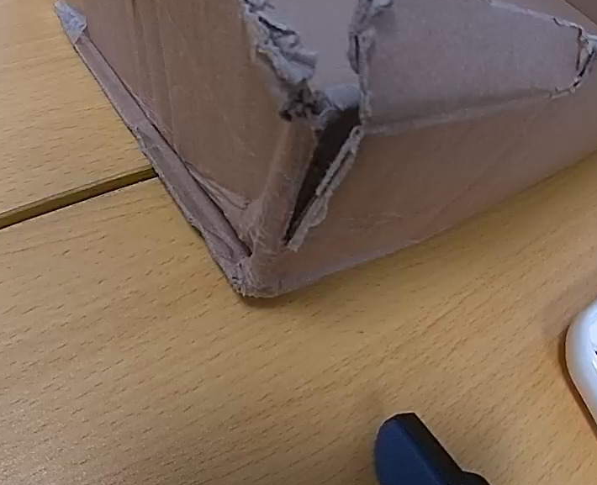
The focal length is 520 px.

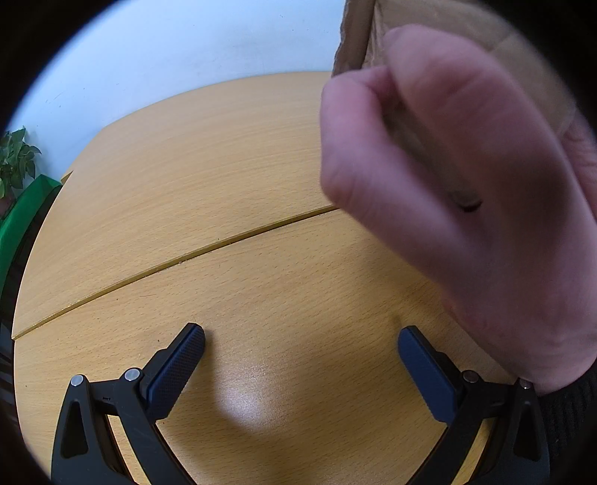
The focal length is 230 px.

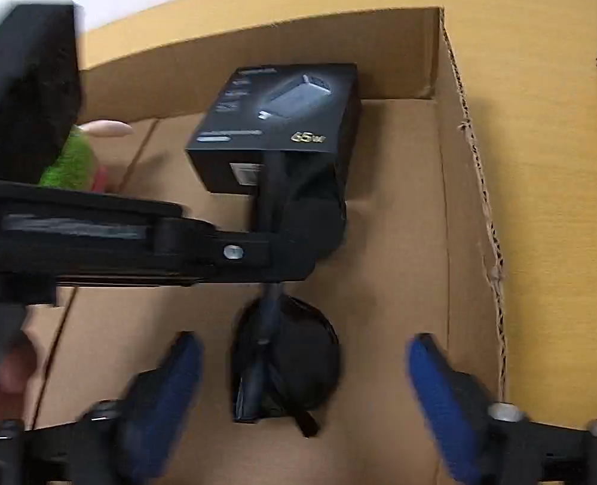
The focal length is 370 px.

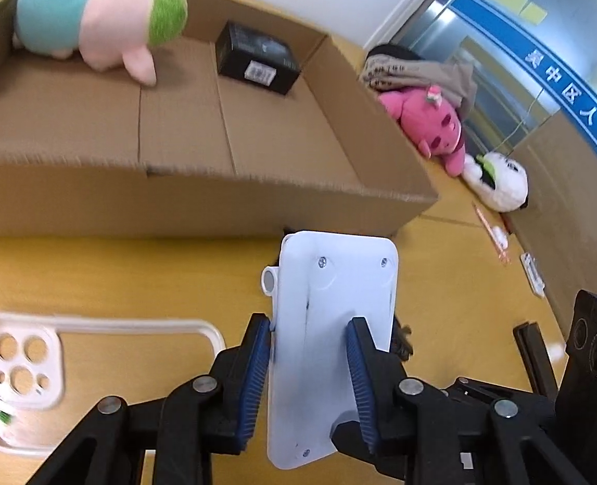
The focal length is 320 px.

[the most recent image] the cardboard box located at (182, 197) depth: 6 inches
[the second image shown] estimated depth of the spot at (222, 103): 13 inches
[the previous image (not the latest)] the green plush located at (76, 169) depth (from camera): 8 inches
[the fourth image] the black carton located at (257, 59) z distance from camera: 13 inches
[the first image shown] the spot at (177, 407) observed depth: 4 inches
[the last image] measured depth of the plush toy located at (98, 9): 7 inches
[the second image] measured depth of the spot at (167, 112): 13 inches
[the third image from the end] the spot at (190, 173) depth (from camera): 7 inches
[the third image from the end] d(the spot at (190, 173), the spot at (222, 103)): 11 inches
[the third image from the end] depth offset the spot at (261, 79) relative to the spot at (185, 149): 12 inches
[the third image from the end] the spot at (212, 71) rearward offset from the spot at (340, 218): 15 inches
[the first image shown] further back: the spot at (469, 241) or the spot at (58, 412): The spot at (469, 241)
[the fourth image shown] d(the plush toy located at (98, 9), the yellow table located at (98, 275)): 9 inches
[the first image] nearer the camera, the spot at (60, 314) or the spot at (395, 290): The spot at (60, 314)
